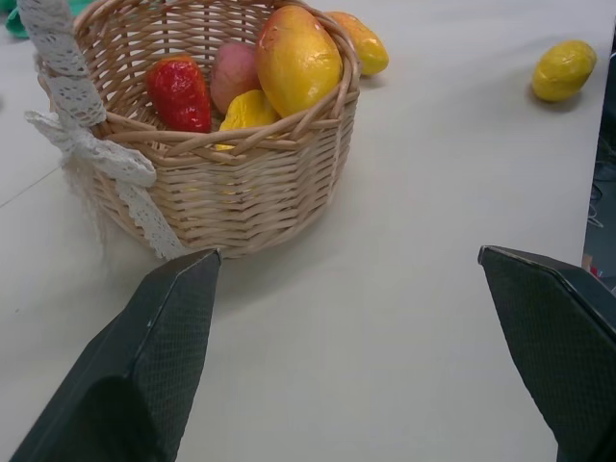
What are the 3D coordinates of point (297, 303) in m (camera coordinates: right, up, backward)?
(-0.004, -0.044, -0.238)

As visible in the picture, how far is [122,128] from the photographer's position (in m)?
0.177

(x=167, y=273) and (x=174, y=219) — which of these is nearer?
(x=167, y=273)

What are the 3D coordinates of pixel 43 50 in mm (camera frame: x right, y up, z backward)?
(-103, 72, -149)

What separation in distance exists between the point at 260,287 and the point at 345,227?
77 millimetres

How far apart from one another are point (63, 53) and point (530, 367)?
18.8 centimetres

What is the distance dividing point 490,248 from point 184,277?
0.241 ft

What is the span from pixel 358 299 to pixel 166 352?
0.613 ft

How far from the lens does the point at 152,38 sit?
0.298m

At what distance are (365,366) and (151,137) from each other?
0.163 m

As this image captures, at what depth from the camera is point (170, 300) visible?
0.068 m

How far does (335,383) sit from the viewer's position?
8.18 inches

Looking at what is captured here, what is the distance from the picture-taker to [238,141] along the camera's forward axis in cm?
17.8

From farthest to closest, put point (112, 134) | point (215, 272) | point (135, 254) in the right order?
1. point (135, 254)
2. point (112, 134)
3. point (215, 272)

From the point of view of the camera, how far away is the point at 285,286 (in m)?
0.244

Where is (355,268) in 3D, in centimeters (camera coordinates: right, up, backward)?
(3.4, -2.3, -25.6)

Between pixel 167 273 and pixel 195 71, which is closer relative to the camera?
pixel 167 273

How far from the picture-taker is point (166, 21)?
29.7cm

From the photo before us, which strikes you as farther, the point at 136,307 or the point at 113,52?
the point at 113,52

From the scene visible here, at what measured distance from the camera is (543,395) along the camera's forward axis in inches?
2.91

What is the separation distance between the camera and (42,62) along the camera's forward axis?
158mm

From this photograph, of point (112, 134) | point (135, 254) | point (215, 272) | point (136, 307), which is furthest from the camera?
point (135, 254)

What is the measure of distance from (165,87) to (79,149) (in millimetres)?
152
